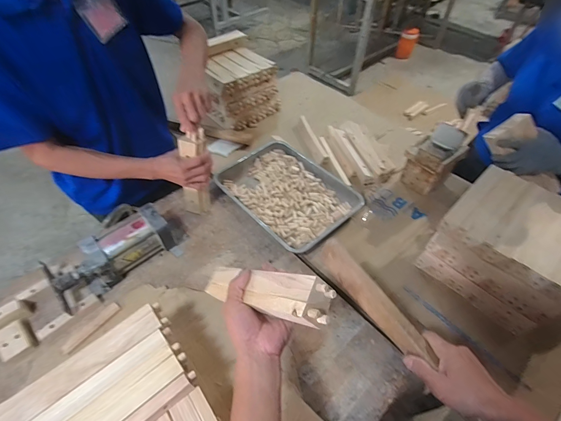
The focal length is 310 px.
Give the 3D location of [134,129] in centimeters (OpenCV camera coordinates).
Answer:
(-38.6, -21.5, 80.9)

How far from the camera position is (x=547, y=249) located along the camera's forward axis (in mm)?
613

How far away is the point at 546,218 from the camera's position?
2.180ft

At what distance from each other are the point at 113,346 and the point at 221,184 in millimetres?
534

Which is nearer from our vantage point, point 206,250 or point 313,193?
point 206,250

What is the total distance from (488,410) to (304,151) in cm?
85.2

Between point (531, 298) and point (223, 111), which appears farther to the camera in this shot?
point (223, 111)

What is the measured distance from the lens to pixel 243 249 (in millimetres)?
818

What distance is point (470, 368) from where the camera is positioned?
45.7 cm

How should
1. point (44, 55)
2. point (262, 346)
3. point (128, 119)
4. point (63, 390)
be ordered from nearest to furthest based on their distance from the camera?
1. point (262, 346)
2. point (63, 390)
3. point (44, 55)
4. point (128, 119)

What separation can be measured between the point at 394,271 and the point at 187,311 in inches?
20.39

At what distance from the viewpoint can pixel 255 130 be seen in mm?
1157

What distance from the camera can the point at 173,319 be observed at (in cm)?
67.7

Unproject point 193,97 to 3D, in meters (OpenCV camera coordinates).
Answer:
(-0.189, -0.246, 0.666)

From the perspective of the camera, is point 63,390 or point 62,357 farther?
point 62,357

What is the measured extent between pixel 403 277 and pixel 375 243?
0.111m

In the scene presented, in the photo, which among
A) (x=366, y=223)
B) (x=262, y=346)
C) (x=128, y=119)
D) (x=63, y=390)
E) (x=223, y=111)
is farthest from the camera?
(x=223, y=111)

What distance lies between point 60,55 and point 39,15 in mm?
70

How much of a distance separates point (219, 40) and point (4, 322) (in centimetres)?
110.7

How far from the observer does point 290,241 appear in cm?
82.6

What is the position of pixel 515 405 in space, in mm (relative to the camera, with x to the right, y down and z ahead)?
(316, 262, 411)

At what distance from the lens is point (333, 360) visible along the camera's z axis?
64.4 centimetres

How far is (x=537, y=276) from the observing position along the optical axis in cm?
57.6
